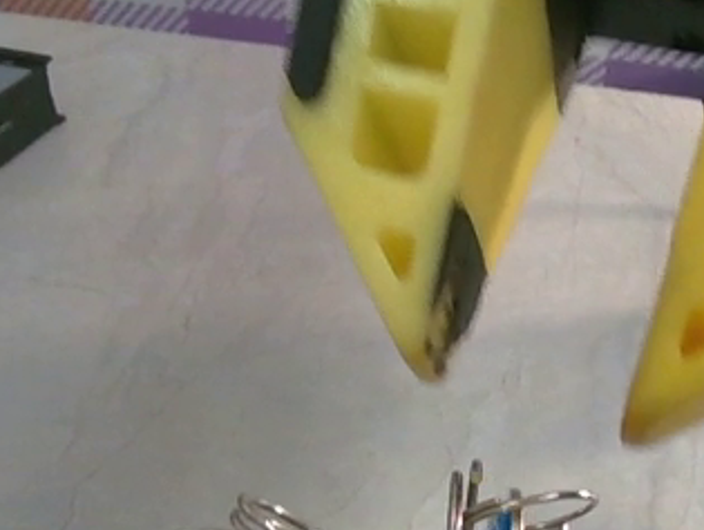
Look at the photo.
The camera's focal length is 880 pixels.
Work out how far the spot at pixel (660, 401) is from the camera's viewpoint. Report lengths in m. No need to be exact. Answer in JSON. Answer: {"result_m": 0.09}
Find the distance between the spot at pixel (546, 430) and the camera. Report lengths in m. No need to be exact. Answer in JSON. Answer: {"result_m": 0.35}
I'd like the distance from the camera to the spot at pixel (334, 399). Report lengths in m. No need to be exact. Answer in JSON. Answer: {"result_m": 0.37}
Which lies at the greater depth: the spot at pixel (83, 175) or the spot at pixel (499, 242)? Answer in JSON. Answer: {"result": "spot at pixel (83, 175)"}
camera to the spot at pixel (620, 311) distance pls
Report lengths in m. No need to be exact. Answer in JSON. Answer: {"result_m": 0.41}
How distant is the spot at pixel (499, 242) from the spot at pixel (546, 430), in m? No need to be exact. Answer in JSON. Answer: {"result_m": 0.24}
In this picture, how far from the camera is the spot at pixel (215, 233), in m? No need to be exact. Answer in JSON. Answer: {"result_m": 0.47}
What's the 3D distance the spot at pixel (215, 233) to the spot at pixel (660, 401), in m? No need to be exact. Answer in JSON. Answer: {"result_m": 0.39}
